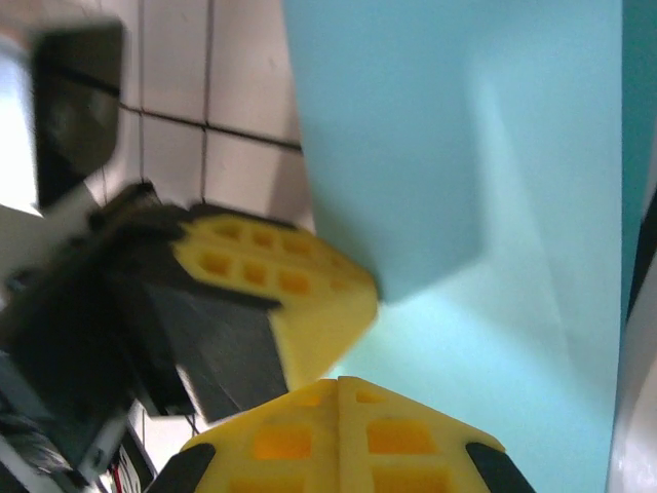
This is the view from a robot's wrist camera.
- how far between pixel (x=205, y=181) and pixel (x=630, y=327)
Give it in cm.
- About 20.0 centimeters, straight-line.
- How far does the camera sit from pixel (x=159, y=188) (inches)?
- 10.9 inches from the camera.
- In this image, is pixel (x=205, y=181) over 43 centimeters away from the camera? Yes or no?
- No.
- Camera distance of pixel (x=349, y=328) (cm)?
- That's 12.7 centimeters.
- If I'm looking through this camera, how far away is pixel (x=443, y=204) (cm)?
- Approximately 11.5 centimeters.
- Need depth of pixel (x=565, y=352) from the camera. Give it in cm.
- It's roughly 9.7 centimeters from the lens.
